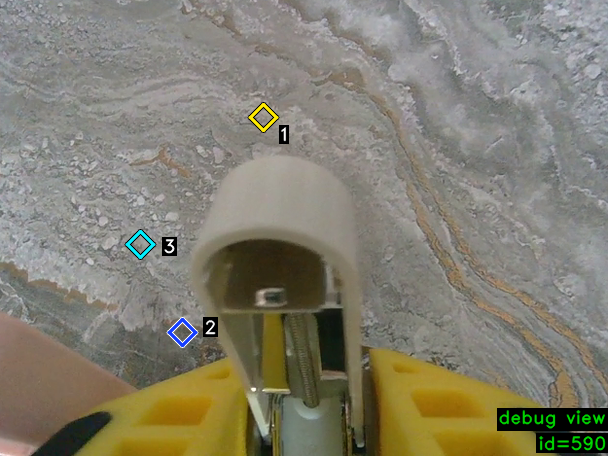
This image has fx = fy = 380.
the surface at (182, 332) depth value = 0.113 m.
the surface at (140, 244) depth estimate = 0.120 m.
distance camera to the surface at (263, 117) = 0.118 m.
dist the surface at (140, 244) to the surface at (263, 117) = 0.055 m.
